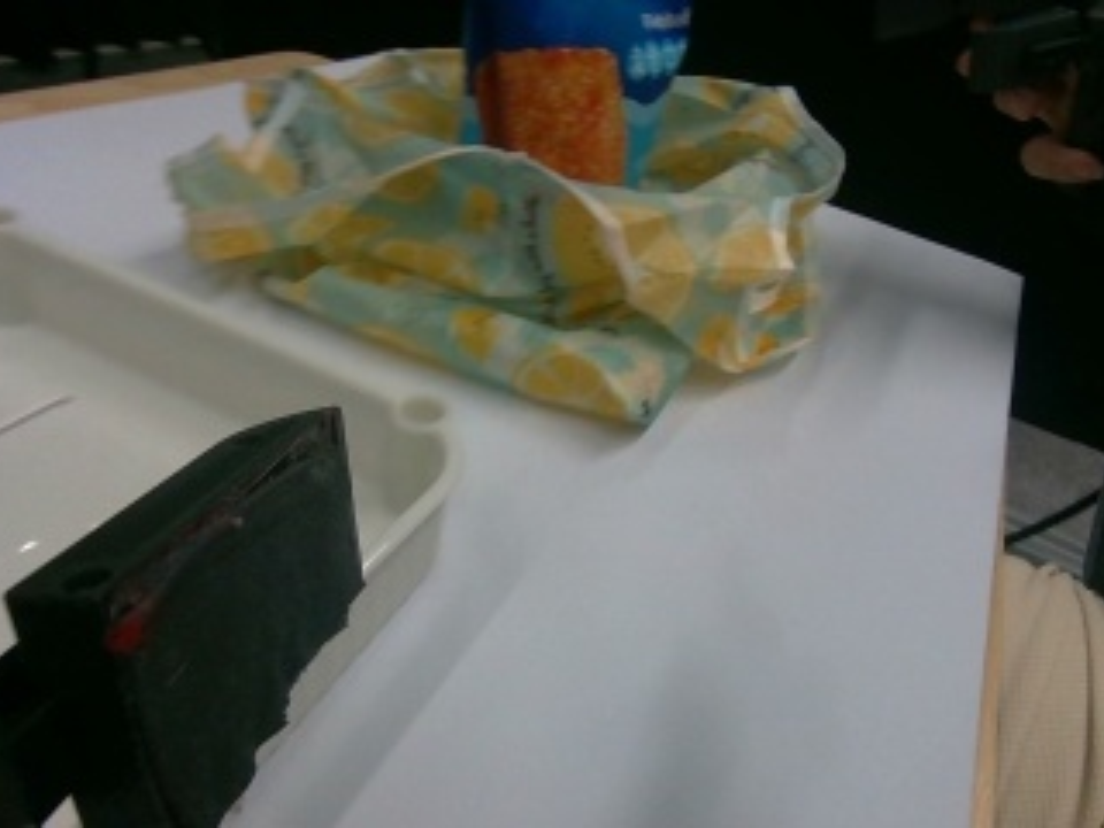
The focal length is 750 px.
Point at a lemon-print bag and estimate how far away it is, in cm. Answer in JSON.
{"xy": [567, 284], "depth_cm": 28.7}
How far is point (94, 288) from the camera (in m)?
0.232
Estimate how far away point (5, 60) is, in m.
1.838
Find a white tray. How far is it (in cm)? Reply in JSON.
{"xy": [94, 370], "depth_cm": 24.2}
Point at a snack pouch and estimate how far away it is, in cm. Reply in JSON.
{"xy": [574, 60], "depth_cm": 30.0}
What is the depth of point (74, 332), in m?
0.245
